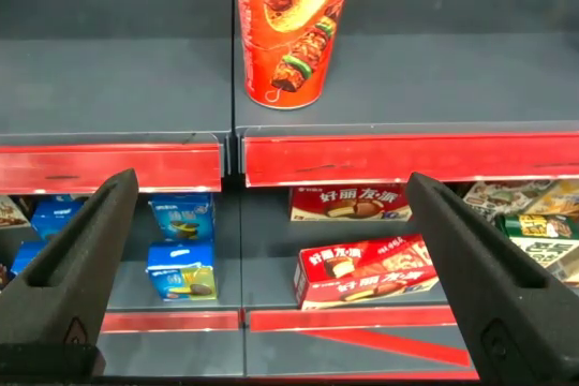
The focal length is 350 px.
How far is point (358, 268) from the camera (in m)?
0.525
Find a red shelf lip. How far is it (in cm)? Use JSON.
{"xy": [176, 166], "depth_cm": 28.3}
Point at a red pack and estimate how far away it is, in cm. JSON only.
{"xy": [364, 271], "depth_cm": 52.2}
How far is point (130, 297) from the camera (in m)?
0.594
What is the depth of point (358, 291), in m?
0.554
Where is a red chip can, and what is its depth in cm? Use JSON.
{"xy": [287, 26], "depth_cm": 24.1}
